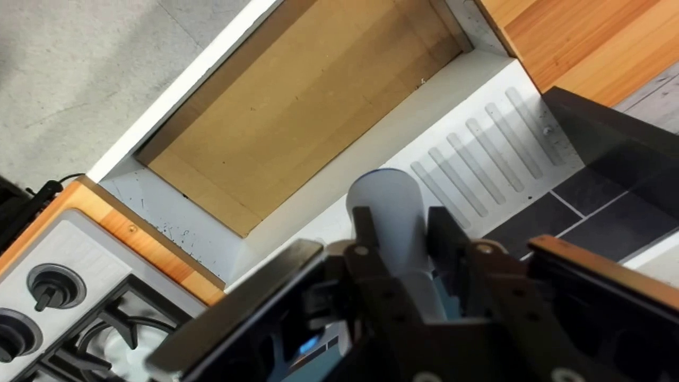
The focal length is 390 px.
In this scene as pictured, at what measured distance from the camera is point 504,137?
1.053 ft

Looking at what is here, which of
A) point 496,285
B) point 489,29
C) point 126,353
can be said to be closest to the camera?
point 496,285

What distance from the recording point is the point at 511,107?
31.1 cm

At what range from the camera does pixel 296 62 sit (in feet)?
1.250

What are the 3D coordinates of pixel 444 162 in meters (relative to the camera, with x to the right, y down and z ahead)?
(0.089, -0.025, 0.331)

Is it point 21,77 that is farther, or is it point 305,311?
point 21,77

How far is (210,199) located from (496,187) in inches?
11.87

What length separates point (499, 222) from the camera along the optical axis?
35.3cm

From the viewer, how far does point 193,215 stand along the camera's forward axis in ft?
1.404

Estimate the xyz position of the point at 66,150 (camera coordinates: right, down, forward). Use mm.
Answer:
(-635, -96, 908)

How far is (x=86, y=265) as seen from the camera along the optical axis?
13.85 inches

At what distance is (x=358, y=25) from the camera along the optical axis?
1.215 ft

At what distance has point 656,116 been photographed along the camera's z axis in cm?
27.7

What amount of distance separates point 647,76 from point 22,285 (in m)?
0.561

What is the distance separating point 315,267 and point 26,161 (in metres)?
1.082

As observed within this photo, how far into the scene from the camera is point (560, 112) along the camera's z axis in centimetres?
29.3

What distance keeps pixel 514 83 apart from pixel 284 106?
0.217 metres

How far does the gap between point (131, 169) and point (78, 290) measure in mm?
123

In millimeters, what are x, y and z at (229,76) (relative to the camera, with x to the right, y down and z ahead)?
(-107, -113, 382)

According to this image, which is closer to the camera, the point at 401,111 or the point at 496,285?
the point at 496,285

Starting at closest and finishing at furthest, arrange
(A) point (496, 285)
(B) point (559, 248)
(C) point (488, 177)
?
(A) point (496, 285) < (B) point (559, 248) < (C) point (488, 177)

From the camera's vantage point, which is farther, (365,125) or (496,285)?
(365,125)

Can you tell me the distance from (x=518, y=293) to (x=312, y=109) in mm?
335
